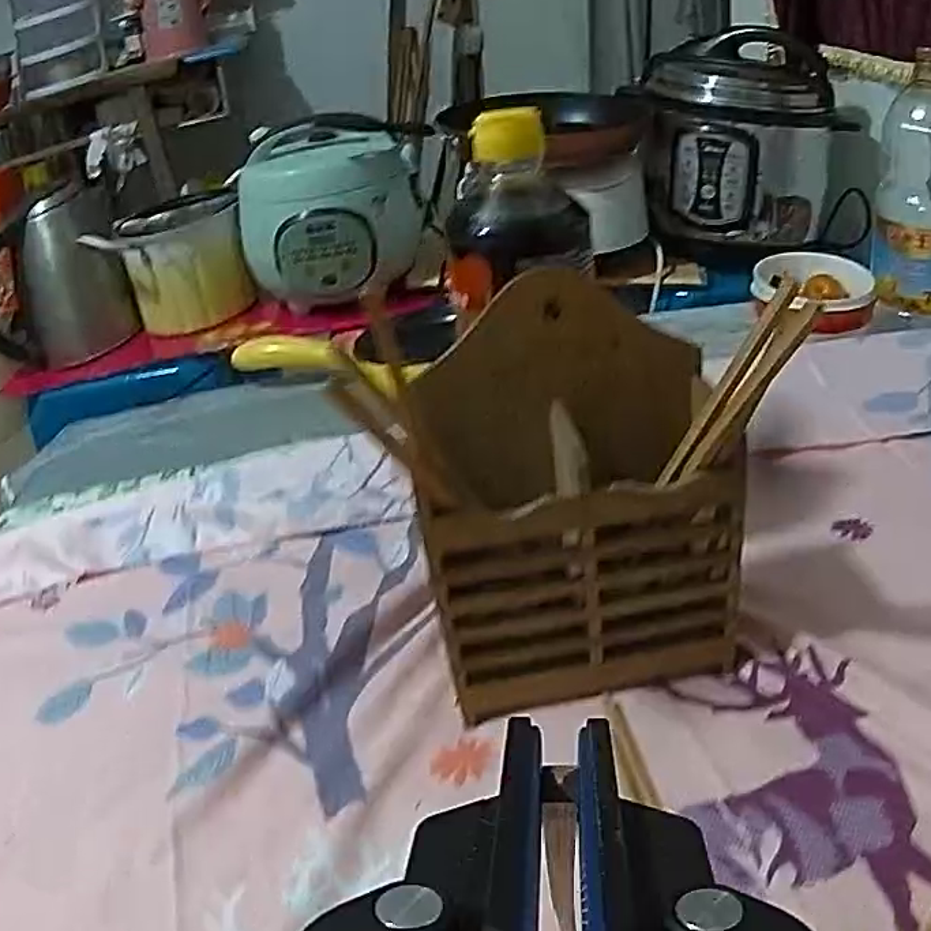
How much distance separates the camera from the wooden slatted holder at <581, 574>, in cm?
37.6 cm
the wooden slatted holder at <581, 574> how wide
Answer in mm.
140 mm
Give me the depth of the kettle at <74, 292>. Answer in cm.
87.4 cm
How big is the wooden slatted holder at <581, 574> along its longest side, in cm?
20.4 cm
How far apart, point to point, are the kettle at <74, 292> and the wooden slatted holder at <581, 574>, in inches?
33.2 in
